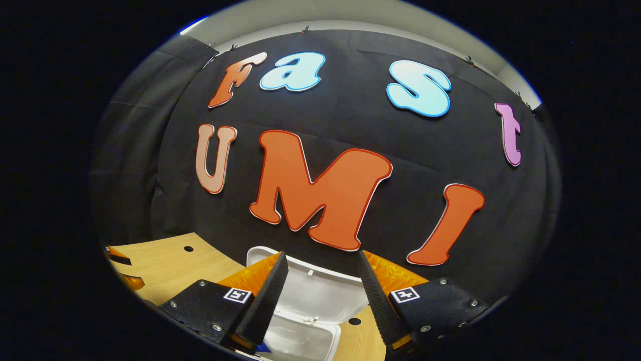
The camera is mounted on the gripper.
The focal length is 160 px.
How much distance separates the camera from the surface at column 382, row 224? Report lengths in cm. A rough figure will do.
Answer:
36 cm.
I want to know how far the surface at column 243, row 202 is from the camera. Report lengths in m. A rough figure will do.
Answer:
0.48 m.
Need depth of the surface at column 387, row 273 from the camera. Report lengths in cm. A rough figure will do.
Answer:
9 cm.
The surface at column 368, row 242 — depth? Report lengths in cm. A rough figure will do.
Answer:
38 cm.
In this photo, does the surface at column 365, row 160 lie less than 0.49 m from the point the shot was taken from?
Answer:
Yes.
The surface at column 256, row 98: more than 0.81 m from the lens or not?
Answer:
No.
